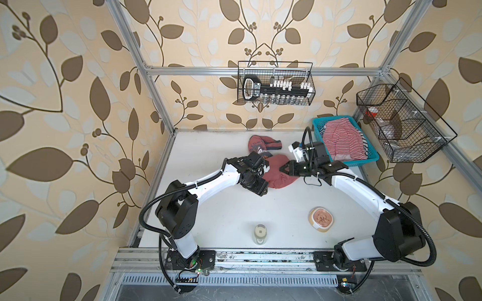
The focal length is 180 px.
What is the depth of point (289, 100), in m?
0.900
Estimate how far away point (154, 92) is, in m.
1.017
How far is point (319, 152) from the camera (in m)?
0.661
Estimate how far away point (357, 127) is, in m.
1.108
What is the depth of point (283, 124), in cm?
122.8
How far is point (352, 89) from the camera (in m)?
1.023
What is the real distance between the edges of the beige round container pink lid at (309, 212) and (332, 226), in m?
0.109
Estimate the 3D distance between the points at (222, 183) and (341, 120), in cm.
93.1
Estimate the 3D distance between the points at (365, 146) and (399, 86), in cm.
33.1
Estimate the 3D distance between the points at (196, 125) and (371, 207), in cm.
106.3
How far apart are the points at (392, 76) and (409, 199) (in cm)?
57.8
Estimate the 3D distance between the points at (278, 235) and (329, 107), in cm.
79.3
